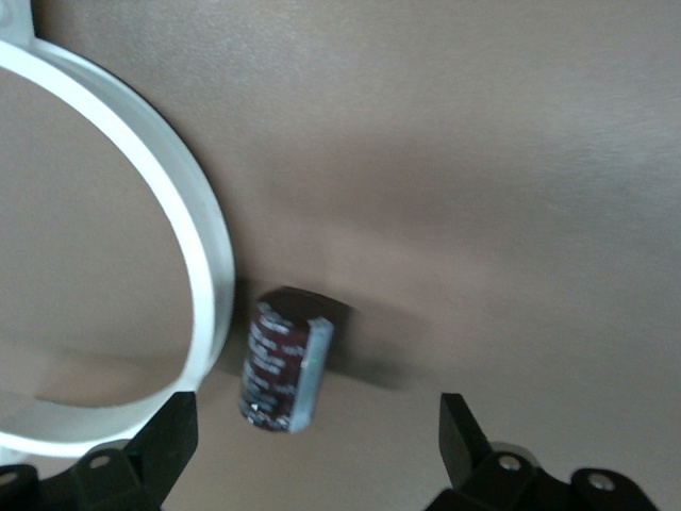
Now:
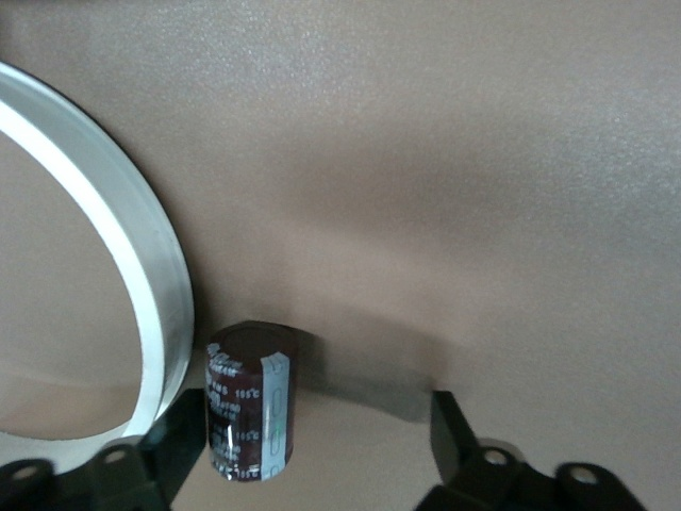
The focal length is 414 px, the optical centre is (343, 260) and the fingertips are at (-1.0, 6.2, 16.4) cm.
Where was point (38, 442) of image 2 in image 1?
[81, 409]
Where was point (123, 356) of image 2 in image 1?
[167, 324]
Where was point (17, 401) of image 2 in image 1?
[62, 371]
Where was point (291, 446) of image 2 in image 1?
[315, 406]
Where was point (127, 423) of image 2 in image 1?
[169, 387]
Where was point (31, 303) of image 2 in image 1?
[80, 276]
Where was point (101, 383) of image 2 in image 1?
[145, 351]
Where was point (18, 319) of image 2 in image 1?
[67, 292]
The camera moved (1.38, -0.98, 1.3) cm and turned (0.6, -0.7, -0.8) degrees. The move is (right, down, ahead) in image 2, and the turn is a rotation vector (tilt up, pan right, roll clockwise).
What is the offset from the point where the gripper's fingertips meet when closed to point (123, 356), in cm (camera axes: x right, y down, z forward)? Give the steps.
Match in image 1: (167, 324)
Lens distortion: small
With the camera's turn undone = (167, 324) rotated by (-0.6, 0.7, 0.8) degrees = (172, 326)
Parallax in x = 172 - 123 = 49 px
Pixels from centre = 172 - 343 = -171 px
Depth = (focal length × move right - pixels from centre × move ahead) / parallax = (414 × 1.38 - (-171) × 1.3) / 49 = (571.32 - (-222.3)) / 49 = 793.62 / 49 = 16.2 cm
Right of the camera = (x - centre x) × depth / focal length = (123 - 343) × 16.2 / 414 = -8.6 cm
Down from the camera = (y - centre y) × depth / focal length = (356 - 260) × 16.2 / 414 = 3.8 cm
From the fingertips = (right, down, depth) - fingertips = (-8.6, 3.8, 16.2) - (-1.0, 6.2, 16.4) = (-7.6, -2.4, -0.2) cm
Between the fingers? no
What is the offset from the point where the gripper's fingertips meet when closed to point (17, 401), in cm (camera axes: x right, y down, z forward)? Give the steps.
Match in image 1: (62, 371)
Lens distortion: small
With the camera's turn undone = (62, 371) rotated by (-0.6, 0.7, 0.8) degrees = (67, 371)
Parallax in x = 67 - 17 = 50 px
Pixels from centre = 67 - 343 = -276 px
Depth = (focal length × move right - pixels from centre × move ahead) / parallax = (414 × 1.38 - (-276) × 1.3) / 50 = (571.32 - (-358.8)) / 50 = 930.12 / 50 = 18.6 cm
Right of the camera ≈ -14.8 cm
Down from the camera ≈ 6.4 cm
From the fingertips = (right, down, depth) - fingertips = (-14.8, 6.4, 18.6) - (-1.0, 6.2, 16.4) = (-13.8, 0.2, 2.2) cm
Between the fingers? no
